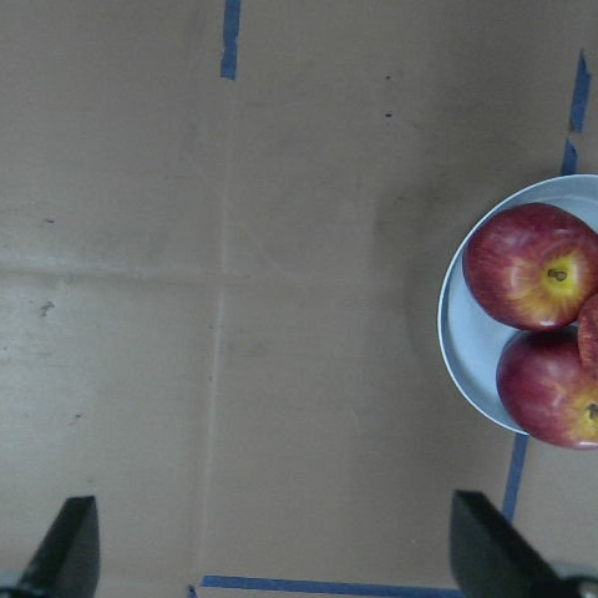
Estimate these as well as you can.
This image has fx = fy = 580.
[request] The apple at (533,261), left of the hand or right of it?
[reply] Right
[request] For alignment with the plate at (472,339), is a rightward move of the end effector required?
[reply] Yes
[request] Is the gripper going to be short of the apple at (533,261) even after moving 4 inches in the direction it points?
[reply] Yes
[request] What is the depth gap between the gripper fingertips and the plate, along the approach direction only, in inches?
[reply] 9.9 inches
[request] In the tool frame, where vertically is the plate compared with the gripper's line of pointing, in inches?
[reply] 0.2 inches up
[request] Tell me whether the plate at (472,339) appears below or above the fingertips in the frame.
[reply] Above
